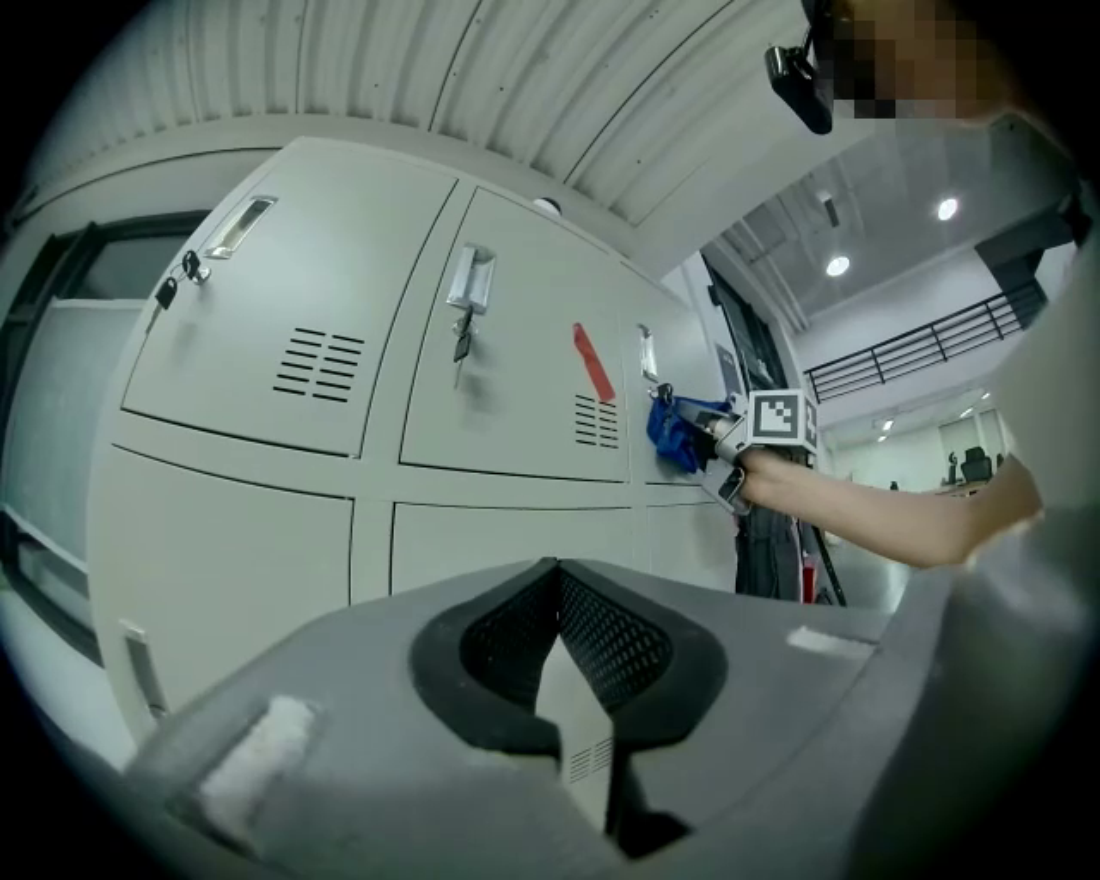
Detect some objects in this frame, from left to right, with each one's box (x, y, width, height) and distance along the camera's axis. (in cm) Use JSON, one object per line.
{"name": "grey metal locker", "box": [392, 504, 242, 89], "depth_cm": 18.7}
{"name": "grey metal locker", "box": [402, 191, 227, 290], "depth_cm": 26.3}
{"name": "red strip", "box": [574, 323, 41, 79], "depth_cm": 32.9}
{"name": "grey metal locker", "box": [615, 265, 109, 220], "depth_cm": 45.1}
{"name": "grey metal locker", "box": [646, 504, 91, 89], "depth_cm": 36.0}
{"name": "white fiducial marker cube", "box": [748, 388, 70, 67], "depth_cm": 23.8}

